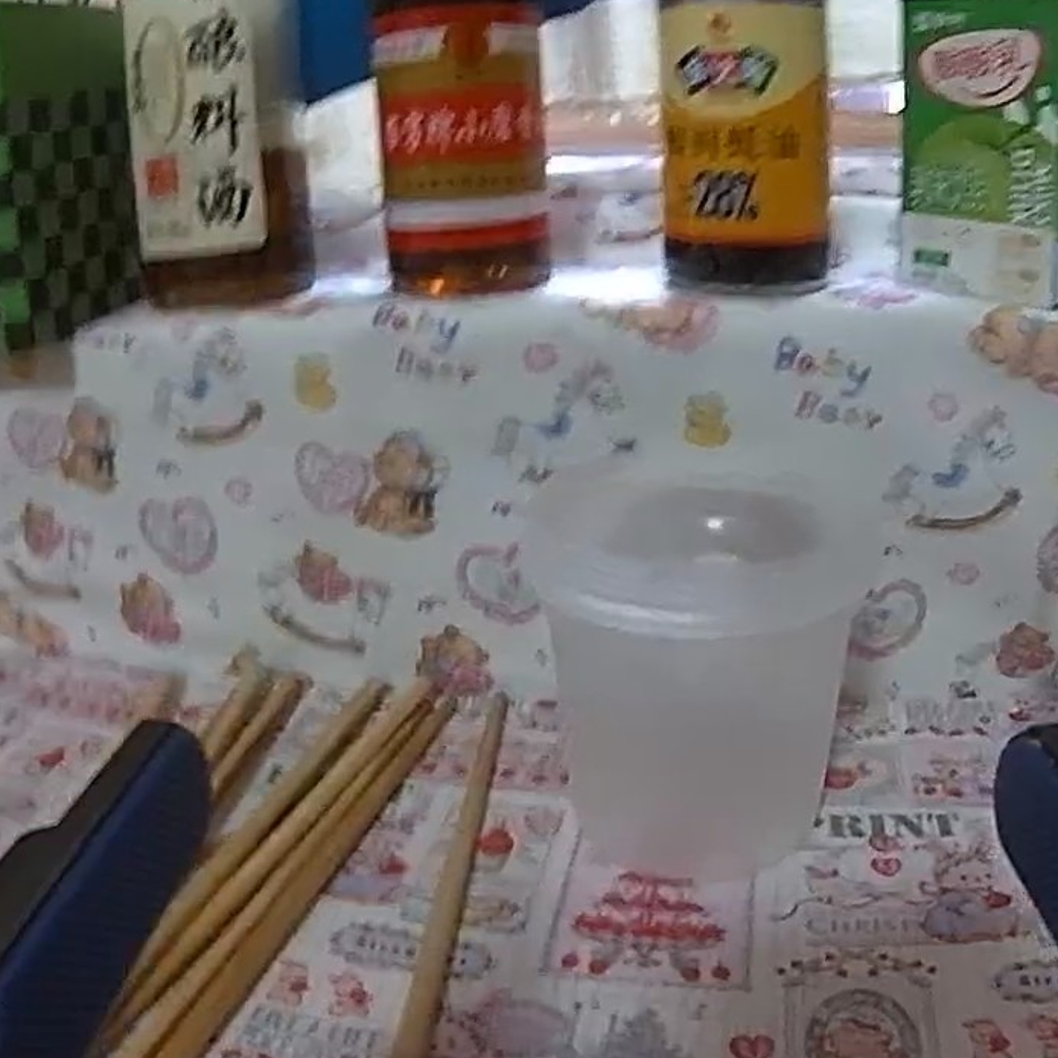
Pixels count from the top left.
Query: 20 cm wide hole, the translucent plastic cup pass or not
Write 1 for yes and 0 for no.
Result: 1
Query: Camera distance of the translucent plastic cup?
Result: Around 20.9 cm.
